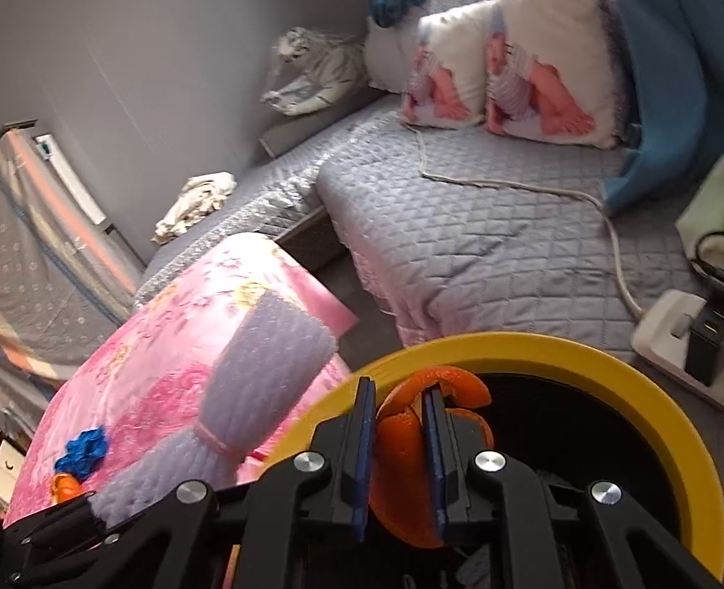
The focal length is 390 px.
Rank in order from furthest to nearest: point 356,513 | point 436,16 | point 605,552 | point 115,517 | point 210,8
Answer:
point 210,8 > point 436,16 > point 115,517 > point 356,513 > point 605,552

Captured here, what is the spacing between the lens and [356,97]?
6.217 ft

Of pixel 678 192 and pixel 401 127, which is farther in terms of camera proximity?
pixel 401 127

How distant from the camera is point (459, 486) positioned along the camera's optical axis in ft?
0.23

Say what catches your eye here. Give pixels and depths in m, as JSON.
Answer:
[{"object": "orange peel", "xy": [400, 465], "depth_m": 0.102}]

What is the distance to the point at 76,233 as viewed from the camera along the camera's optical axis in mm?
1616

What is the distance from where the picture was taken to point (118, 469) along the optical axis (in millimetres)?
311

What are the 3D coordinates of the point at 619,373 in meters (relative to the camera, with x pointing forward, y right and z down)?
(0.178, 0.144, 0.046)

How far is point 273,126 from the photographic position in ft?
6.97

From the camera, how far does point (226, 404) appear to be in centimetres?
15.5

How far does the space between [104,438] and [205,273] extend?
0.31 m

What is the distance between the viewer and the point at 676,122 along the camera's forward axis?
0.35 meters

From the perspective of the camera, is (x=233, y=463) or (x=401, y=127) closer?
(x=233, y=463)

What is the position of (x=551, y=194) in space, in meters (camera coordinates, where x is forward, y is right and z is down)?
(0.517, 0.285, -0.152)

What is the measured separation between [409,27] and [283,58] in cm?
72.1

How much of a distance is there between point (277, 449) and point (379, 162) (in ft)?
2.85

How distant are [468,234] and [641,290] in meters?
0.28

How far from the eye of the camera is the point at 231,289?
20.47 inches
